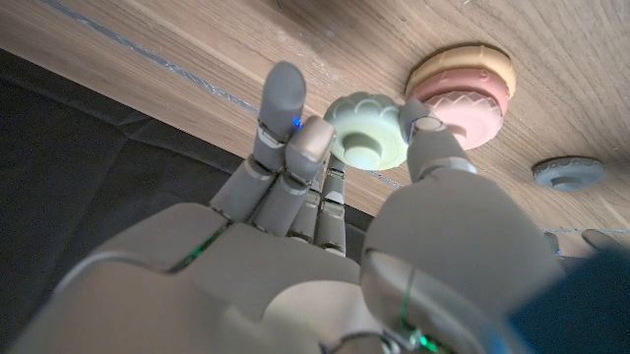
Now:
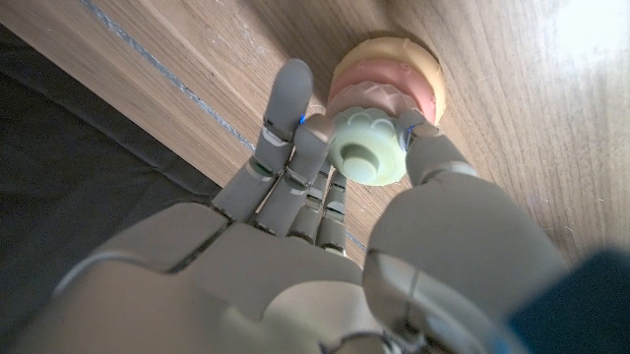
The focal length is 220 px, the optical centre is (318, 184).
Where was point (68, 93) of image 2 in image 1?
[181, 143]
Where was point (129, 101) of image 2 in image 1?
[222, 136]
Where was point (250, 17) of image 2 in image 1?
[327, 58]
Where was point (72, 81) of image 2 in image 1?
[181, 133]
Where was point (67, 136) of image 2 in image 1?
[190, 174]
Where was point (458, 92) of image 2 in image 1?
[521, 65]
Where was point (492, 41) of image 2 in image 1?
[550, 22]
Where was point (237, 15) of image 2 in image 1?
[317, 60]
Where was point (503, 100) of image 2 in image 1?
[569, 61]
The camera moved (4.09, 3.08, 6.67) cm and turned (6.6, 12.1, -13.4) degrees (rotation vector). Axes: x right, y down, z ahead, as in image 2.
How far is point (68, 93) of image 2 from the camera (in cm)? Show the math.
In image 1: (181, 143)
Lens distortion: small, but non-square pixels can throw off triangulation
Depth ~ 39.9 cm
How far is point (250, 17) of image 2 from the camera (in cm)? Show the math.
In image 1: (327, 58)
Lens distortion: small, but non-square pixels can throw off triangulation
Depth ~ 18.3 cm
